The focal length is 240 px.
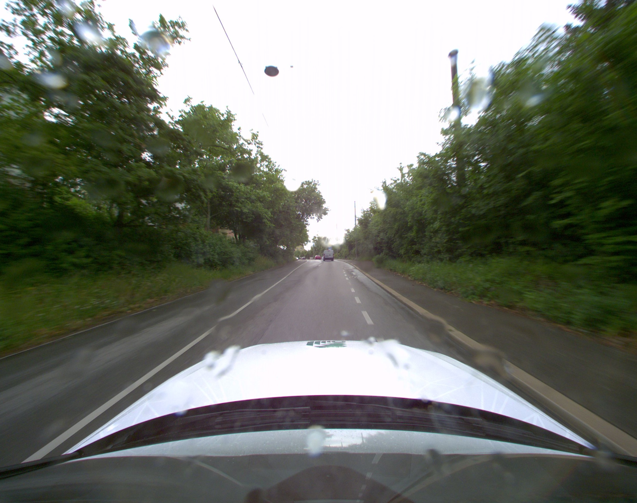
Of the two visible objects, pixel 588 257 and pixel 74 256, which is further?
pixel 74 256

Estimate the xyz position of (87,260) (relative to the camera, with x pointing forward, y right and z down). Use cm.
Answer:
(717, -709, 31)

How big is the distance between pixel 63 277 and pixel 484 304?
38.9ft

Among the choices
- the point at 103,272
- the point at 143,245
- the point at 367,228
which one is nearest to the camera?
the point at 103,272

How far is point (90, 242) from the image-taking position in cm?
803

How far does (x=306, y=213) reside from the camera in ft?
136

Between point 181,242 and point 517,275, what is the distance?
1491 cm

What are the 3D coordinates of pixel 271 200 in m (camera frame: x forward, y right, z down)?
(26.39, -5.69, -5.38)

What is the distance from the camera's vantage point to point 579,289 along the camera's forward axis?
160 inches

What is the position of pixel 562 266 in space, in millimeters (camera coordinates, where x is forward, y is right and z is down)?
(5337, 5365, 353)

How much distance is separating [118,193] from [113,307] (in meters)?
3.57

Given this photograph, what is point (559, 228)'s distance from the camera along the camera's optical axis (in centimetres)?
559

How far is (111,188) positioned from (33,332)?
391cm

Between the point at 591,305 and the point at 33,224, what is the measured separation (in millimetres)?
12460

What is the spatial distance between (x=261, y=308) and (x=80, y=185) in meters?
7.30

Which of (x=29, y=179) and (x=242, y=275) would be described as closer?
(x=29, y=179)

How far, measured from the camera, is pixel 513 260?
5860 mm

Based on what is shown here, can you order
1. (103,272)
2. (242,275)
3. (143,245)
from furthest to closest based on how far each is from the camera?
(242,275)
(143,245)
(103,272)

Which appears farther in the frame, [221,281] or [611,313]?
[221,281]

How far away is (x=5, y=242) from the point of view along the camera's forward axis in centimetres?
636

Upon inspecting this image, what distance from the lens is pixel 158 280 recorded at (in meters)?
9.17

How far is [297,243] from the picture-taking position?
66.9m

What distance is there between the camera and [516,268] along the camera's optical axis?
5.75 meters
